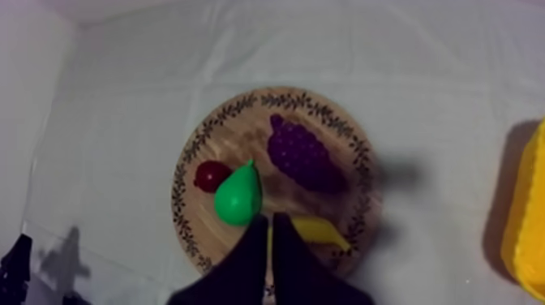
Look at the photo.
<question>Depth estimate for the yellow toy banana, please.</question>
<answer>The camera is 36.6 centimetres from the yellow toy banana.</answer>
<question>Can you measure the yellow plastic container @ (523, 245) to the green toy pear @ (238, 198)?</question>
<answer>Best guess: 32.9 centimetres.</answer>
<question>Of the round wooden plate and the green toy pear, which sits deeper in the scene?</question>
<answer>That's the round wooden plate.</answer>
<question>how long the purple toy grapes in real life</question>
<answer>11.3 centimetres or so.</answer>
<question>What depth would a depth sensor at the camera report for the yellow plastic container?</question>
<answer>It's about 23.3 centimetres away.</answer>
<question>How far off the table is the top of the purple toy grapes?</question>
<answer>Its top is 5.2 centimetres up.</answer>
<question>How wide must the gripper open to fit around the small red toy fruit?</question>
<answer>That'd be about 4.6 centimetres.</answer>
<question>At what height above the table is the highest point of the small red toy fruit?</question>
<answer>Its top is 4.5 centimetres up.</answer>
